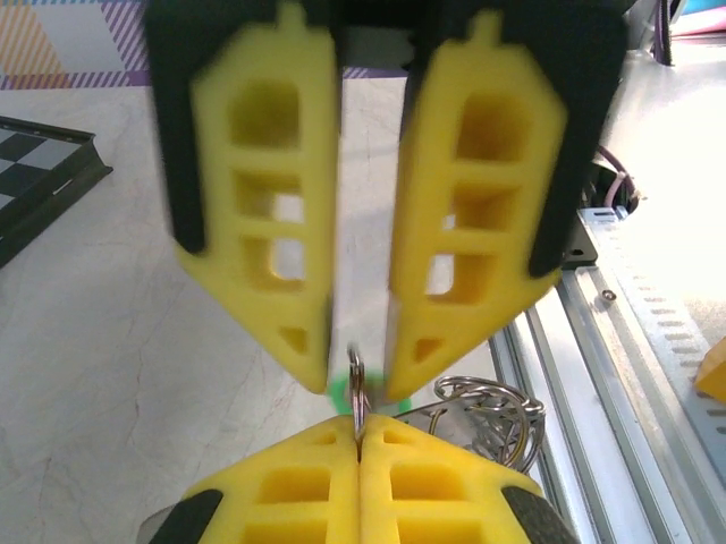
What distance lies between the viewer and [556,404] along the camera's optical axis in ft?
0.926

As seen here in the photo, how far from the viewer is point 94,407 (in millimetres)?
287

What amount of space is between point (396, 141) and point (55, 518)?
0.421 meters

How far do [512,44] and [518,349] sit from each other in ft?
0.906

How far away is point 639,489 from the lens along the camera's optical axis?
248mm

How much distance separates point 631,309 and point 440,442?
1.026ft

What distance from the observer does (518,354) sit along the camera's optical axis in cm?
30.6

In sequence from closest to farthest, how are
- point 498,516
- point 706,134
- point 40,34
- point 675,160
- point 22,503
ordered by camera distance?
point 498,516, point 22,503, point 675,160, point 706,134, point 40,34

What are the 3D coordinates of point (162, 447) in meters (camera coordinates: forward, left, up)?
(0.269, 0.118, -0.106)

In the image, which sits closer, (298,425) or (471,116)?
(471,116)

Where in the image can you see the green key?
(339,397)

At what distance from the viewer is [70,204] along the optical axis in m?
0.418

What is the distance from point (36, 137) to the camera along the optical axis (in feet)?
1.400

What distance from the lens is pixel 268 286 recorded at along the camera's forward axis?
81 mm

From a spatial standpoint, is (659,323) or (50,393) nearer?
(50,393)

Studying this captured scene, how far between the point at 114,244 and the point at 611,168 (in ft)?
1.542

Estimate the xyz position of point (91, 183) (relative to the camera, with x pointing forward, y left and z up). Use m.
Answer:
(0.436, 0.262, 0.089)

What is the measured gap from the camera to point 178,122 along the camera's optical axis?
0.217 ft

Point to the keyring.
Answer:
(490,410)
